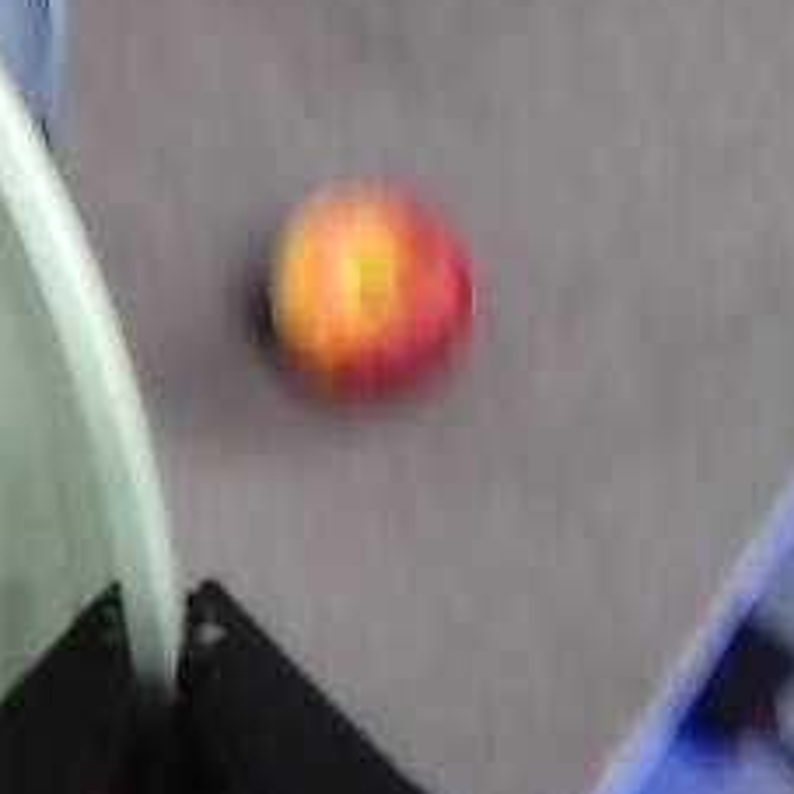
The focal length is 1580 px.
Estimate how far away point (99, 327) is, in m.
0.118
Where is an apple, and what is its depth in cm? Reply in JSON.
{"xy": [372, 271], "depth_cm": 59.0}
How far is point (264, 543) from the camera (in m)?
0.564
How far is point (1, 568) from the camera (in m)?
0.148
